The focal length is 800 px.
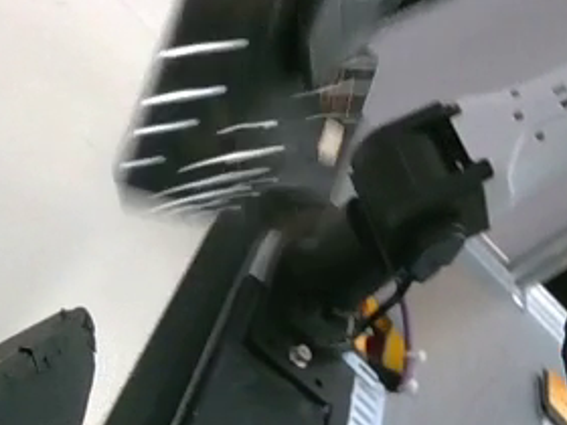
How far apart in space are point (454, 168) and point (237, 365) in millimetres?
173

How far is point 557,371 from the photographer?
80.4 centimetres

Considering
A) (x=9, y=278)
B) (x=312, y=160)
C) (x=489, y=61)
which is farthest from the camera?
(x=489, y=61)

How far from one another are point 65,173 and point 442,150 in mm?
220

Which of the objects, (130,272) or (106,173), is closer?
(130,272)

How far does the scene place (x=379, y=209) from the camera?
0.479 metres

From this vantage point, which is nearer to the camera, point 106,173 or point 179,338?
point 179,338

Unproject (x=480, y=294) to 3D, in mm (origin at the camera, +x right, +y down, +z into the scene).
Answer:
(197, 82, 779)

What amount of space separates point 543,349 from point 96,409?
567 millimetres

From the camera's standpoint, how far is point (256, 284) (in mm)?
517

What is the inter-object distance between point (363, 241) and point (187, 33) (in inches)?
14.03

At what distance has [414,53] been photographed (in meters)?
0.786

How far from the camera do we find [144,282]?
45.0 cm

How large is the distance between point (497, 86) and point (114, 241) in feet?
1.553

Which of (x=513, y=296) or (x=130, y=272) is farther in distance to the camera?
(x=513, y=296)

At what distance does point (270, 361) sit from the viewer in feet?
1.561

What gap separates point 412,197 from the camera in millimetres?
467

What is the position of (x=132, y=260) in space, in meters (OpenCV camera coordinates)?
(-0.084, 0.027, 0.454)

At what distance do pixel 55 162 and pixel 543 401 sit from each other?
1.659ft

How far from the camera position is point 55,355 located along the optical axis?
130 millimetres

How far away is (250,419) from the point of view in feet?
1.433

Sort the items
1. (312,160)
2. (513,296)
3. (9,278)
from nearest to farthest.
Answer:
(312,160) < (9,278) < (513,296)

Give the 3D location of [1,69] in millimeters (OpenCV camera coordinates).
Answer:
(-162, -82, 469)
